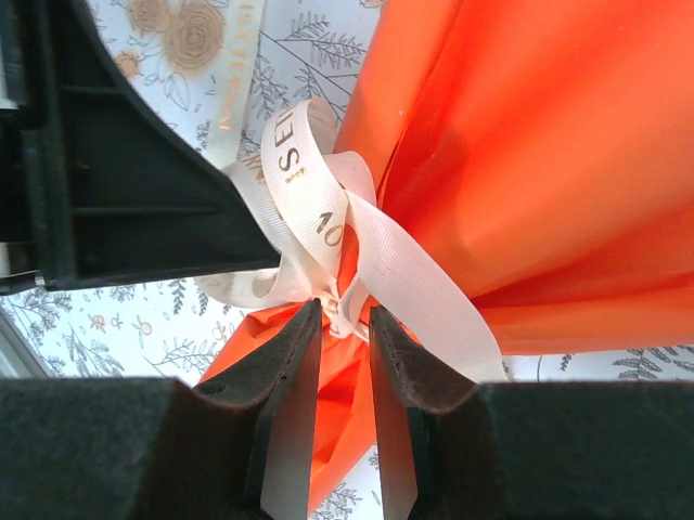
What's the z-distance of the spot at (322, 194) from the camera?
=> 14.2cm
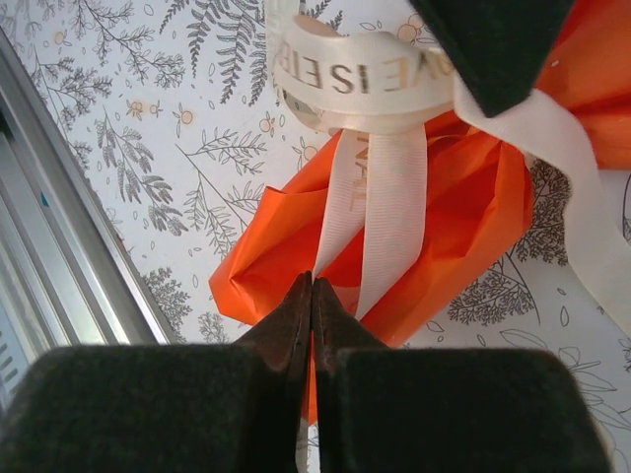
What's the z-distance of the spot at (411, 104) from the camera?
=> 12.0cm
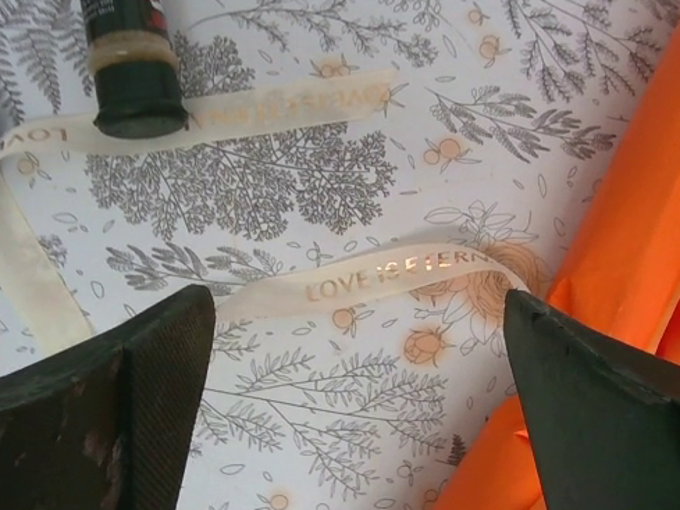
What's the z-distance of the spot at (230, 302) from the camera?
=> 28.0cm
